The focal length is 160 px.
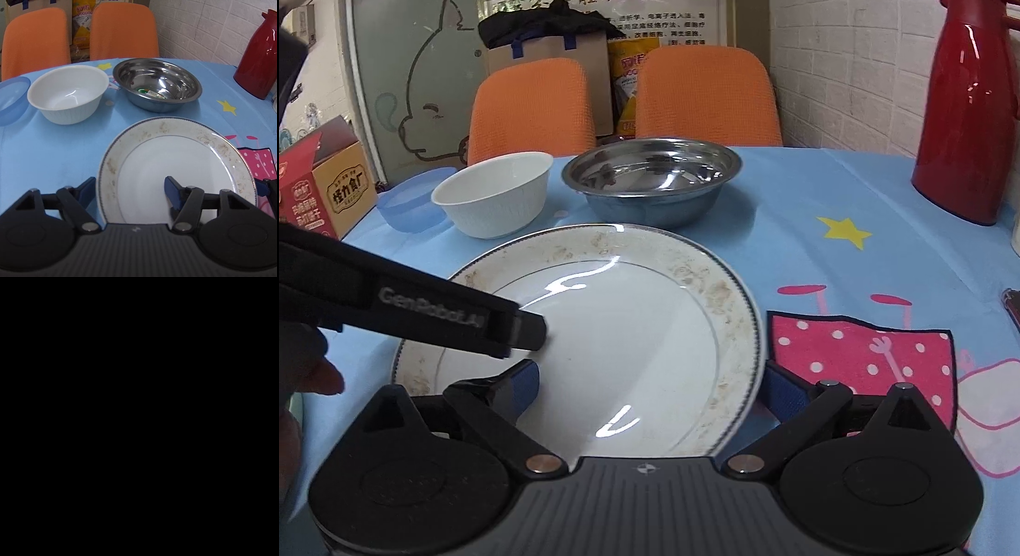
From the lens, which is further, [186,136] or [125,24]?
[125,24]

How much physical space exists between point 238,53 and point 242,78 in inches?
7.90

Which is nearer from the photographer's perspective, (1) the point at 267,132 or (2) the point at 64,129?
(2) the point at 64,129

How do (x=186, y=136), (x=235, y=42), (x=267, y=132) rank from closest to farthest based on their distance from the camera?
(x=186, y=136) → (x=267, y=132) → (x=235, y=42)

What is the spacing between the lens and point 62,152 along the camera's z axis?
17.4cm

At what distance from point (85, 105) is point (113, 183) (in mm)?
91

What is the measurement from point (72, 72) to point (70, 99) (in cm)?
4.3

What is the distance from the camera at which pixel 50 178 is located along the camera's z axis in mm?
151

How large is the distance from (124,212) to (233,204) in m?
0.095

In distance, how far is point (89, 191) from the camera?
12.1 cm

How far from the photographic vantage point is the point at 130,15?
0.633 meters

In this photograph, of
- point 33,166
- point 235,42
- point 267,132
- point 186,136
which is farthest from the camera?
point 235,42

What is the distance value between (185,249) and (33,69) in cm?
80.9

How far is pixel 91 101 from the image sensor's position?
6.74 inches

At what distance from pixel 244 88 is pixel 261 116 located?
132mm

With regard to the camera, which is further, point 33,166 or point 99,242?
point 33,166

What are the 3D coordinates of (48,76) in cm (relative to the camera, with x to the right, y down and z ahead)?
(-13.7, -9.5, 20.2)

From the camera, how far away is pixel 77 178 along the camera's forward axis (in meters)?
0.157

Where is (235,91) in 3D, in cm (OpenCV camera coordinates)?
(26.2, -12.6, 35.7)

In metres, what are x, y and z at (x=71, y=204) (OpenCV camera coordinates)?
(-0.036, 0.035, 0.075)

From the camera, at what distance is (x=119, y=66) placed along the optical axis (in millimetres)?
243

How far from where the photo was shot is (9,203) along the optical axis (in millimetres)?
120

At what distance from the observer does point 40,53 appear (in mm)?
540
